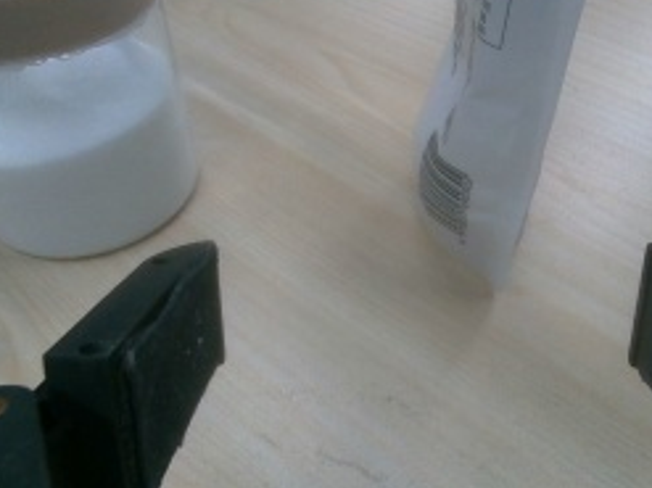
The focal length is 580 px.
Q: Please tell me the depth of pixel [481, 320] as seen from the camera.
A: Approx. 18.3 centimeters
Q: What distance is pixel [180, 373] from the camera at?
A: Approx. 7.9 centimeters
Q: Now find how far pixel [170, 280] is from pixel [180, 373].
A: Approx. 1.3 centimeters
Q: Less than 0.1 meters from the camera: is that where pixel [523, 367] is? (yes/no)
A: No
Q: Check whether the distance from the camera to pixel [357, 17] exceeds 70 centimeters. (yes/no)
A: No
